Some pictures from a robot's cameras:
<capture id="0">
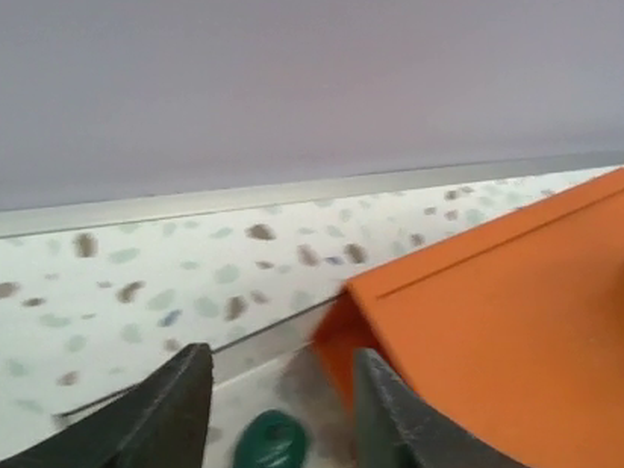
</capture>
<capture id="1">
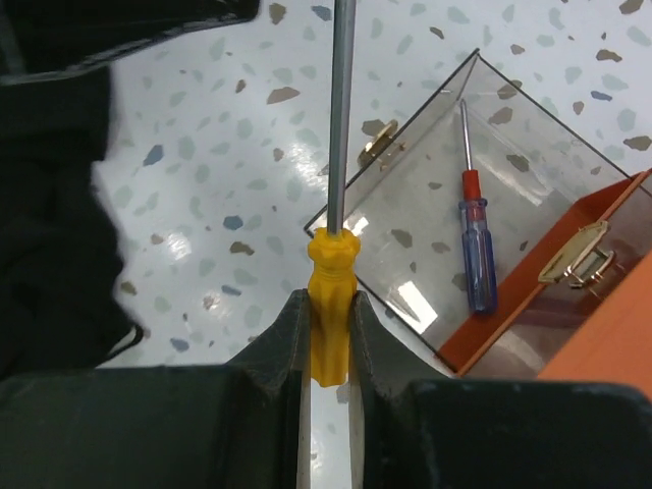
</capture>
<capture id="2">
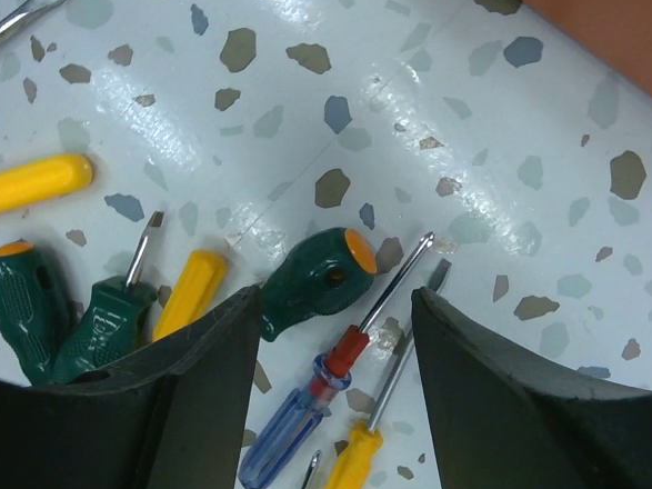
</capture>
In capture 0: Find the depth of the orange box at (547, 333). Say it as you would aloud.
two hundred ninety-eight millimetres
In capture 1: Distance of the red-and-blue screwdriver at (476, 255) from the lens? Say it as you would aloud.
two hundred eighty-four millimetres
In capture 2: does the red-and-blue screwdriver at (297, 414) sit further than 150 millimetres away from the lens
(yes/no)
yes
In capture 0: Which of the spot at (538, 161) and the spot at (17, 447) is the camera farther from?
the spot at (538, 161)
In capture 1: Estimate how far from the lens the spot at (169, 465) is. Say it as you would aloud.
twenty-nine millimetres
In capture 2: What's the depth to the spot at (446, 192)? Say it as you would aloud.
one hundred ninety-four millimetres
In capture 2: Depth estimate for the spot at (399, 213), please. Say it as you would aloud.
one hundred ninety-eight millimetres
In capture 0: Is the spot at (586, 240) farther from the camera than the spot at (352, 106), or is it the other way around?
the spot at (352, 106)
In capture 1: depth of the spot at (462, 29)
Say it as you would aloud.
three hundred twenty-four millimetres
